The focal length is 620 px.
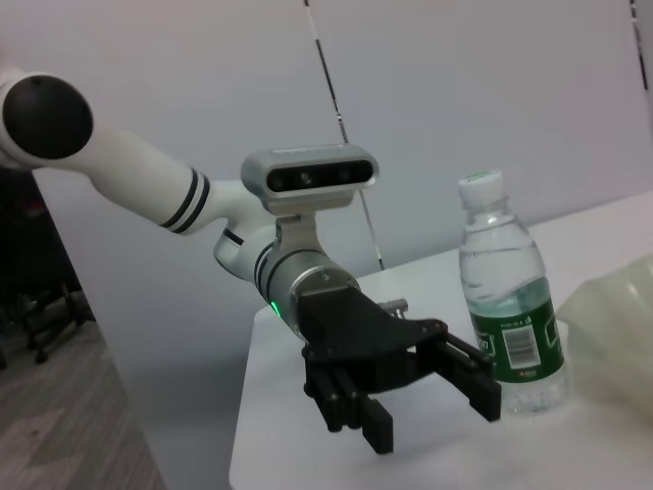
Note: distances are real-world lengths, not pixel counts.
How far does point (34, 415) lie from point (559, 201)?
2578 mm

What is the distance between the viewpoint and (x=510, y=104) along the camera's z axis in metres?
0.835

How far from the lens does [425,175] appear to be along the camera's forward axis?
0.864 meters

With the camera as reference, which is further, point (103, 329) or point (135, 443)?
point (135, 443)

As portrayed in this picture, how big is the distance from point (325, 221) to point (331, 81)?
0.194m

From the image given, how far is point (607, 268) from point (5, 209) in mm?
3456

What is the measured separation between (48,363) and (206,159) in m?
2.936

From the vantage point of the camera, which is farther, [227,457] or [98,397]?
[98,397]

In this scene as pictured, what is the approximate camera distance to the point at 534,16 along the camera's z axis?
0.802 meters

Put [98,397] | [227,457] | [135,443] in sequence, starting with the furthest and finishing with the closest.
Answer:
[98,397]
[135,443]
[227,457]

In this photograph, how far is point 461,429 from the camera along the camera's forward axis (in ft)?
1.531

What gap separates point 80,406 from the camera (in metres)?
2.665

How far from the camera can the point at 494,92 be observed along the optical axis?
2.723 feet

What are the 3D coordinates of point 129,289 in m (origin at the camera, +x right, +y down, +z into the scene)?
(-0.284, 0.059, 0.864)

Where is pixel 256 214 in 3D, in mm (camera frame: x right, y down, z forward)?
(-68, -28, 546)

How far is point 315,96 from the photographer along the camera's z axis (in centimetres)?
82.6

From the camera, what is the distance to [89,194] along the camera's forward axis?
0.825 meters

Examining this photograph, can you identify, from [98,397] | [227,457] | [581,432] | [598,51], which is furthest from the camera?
[98,397]

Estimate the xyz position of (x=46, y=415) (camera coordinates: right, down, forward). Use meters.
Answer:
(-1.229, 0.726, 2.676)

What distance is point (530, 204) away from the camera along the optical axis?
2.876 feet

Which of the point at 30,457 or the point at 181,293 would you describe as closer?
the point at 181,293

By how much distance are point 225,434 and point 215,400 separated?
0.195ft

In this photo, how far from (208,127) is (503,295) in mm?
528
